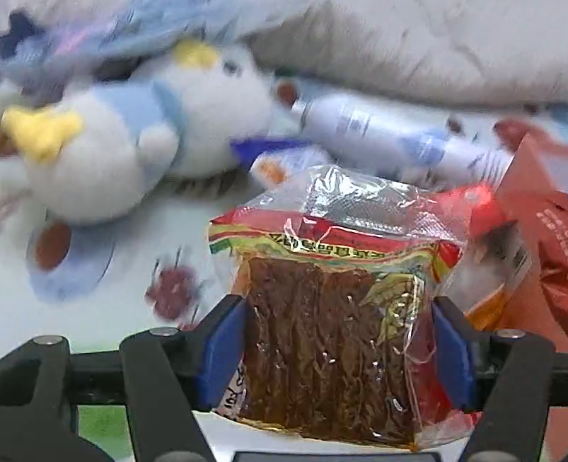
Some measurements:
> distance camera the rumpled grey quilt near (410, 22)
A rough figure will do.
653 mm
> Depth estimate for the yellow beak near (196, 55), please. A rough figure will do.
420 mm
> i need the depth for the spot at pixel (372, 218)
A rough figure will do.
177 mm
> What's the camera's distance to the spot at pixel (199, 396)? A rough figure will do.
100 mm
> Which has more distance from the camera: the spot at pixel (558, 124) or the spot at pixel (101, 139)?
The spot at pixel (558, 124)
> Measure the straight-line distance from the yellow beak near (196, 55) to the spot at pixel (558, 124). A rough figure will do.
529 mm
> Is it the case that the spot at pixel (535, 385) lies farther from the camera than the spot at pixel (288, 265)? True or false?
False
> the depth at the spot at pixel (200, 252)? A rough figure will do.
416 mm
